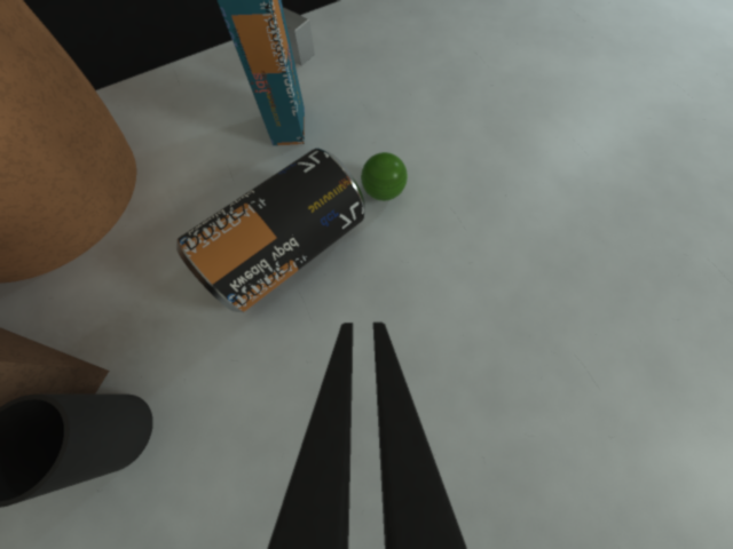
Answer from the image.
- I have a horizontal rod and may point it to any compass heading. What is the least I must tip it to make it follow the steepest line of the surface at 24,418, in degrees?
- 90°
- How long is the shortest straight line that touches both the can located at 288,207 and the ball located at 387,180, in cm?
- 1.8 cm
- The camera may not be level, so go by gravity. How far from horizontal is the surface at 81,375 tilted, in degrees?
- 90°
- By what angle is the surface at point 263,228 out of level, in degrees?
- 23°
